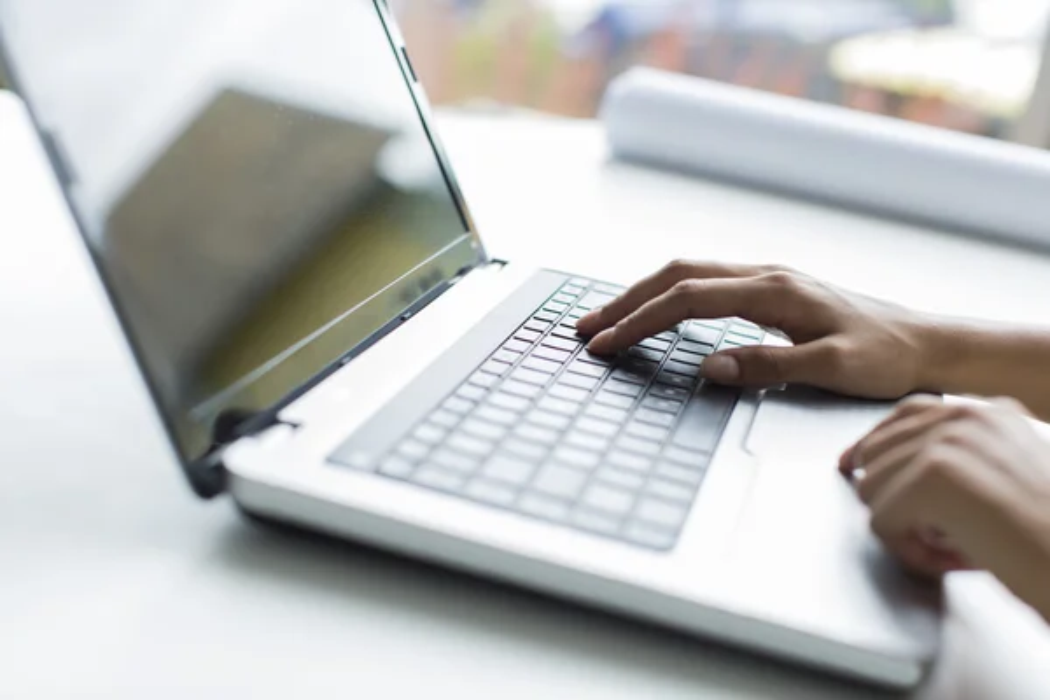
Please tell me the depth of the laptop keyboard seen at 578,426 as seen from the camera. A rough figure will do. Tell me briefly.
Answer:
Roughly 76 centimeters.
